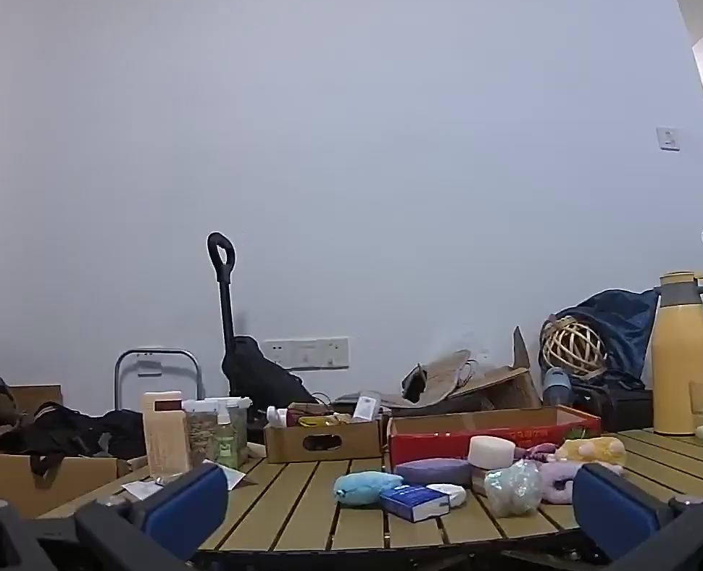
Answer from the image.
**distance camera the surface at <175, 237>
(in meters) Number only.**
1.694

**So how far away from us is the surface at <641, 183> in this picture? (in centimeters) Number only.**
165.6

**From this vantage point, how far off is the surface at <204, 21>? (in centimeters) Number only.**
180.6

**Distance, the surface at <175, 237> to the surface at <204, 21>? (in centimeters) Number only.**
83.7

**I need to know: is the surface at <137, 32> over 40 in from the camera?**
yes

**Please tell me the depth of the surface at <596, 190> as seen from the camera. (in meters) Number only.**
1.659

